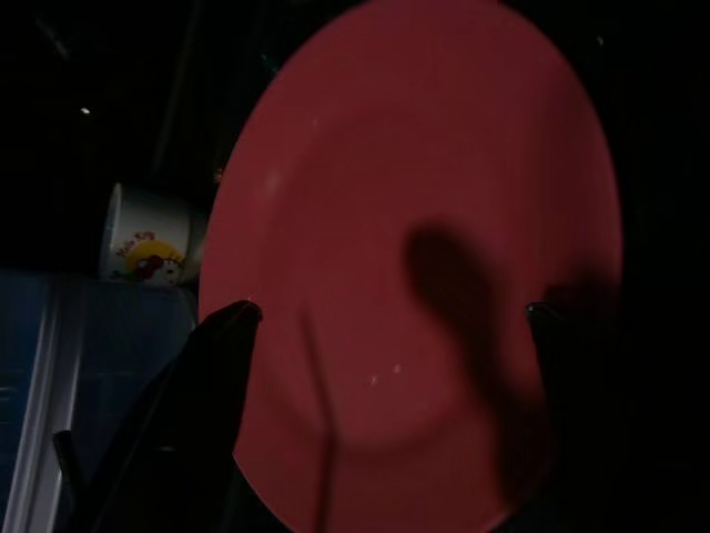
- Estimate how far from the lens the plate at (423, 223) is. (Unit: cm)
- 15.8 centimetres, roughly.
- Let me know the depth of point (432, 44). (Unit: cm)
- 14.5 centimetres from the camera.
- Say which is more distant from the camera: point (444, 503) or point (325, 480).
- Point (325, 480), I'd say.
